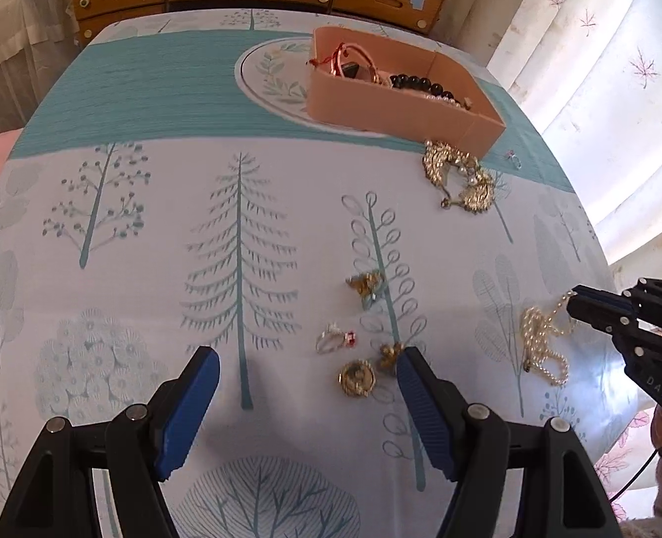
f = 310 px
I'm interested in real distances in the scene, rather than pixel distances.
Pixel <185, 258> lies at a distance from pixel <421, 483> of about 17.9 cm.
Out of pixel <222, 125> and pixel <421, 483>, the one further from the camera is pixel <222, 125>.
Pixel <203, 491> lies at roughly 10.7 cm from the camera.
The extra depth of pixel <274, 55> over pixel <262, 183> is 7.7 cm.
